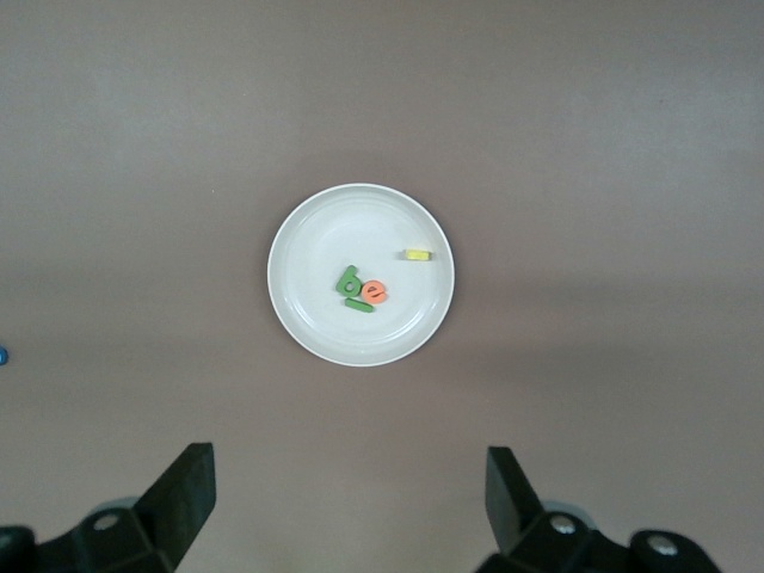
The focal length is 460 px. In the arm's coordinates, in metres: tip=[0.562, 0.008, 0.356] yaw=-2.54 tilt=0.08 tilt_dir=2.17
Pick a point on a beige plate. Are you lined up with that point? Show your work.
Beige plate: at (319, 233)
Going straight down, the gripper lands at: (371, 280)
Offset right in the image ≈ -0.055 m
Offset up in the image ≈ 0.052 m
Image right, in the arm's axes = (cos(yaw), sin(yaw)) = (cos(-2.54), sin(-2.54)) = (-0.824, -0.566)
Image up, in the arm's axes = (-sin(yaw), cos(yaw)) = (0.566, -0.824)
Move = offset right × image right + offset up × image up = -0.055 × (-0.824, -0.566) + 0.052 × (0.566, -0.824) = (0.075, -0.012) m
New position = tip + move = (0.562, 0.008) + (0.075, -0.012) = (0.637, -0.004) m
Length of the move = √(0.075² + (-0.012)²) = 0.076 m
Lined up (within 0.02 m)? 0.076 ≥ 0.02, so no
